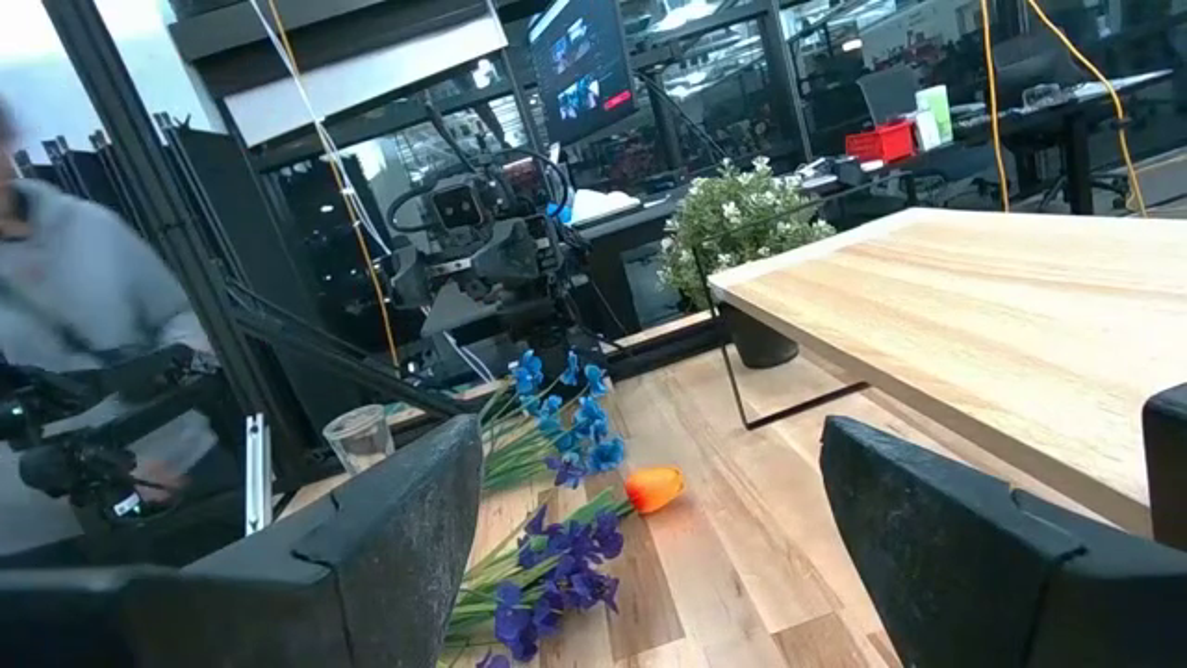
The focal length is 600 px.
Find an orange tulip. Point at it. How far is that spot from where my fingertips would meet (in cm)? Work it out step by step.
Where the fingertips would meet: pixel (663, 435), depth ≈ 10.9 cm
Orange tulip: pixel (653, 485), depth ≈ 45.9 cm
Ahead = object depth - fingertip depth = 45.9 - 10.9 = 35.0 cm
Right of the fingertips ≈ 2.7 cm
Down from the fingertips ≈ 9.7 cm
Distance = √(ahead² + right² + down²) = √(35.0² + 2.7² + 9.7²) = 36.4 cm
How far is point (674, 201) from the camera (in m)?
1.27
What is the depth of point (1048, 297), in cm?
27.0
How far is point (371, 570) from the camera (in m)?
0.07
